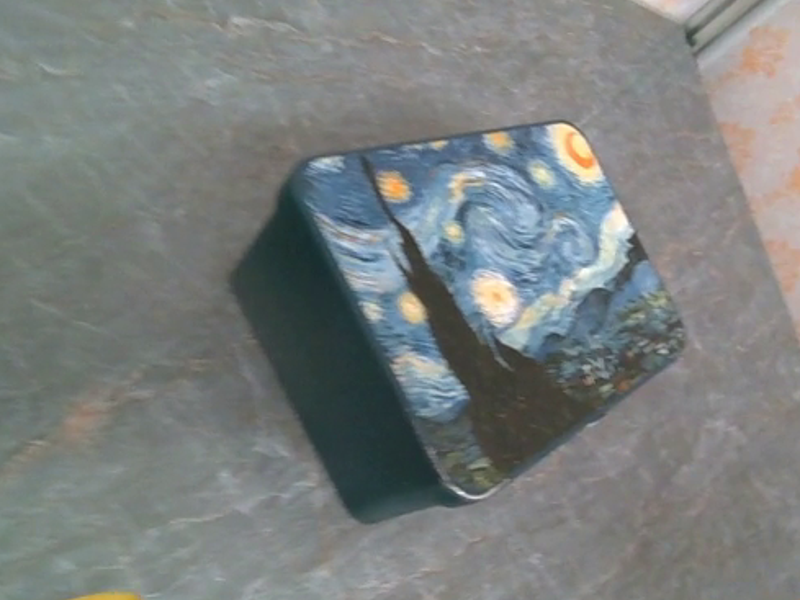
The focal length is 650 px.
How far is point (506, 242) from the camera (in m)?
0.26
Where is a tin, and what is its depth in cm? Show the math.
Location: (485, 304)
Edge pixels: (376, 149), (538, 459)
Apparent size = sqrt((538 - 376)**2 + (459 - 149)**2) = 350 px
True size ~ 12.6 cm
Depth = focal length * true size / apparent size = 650 * 12.6 / 350 = 23.4 cm
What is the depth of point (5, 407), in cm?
20.5
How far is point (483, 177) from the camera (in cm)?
26.2
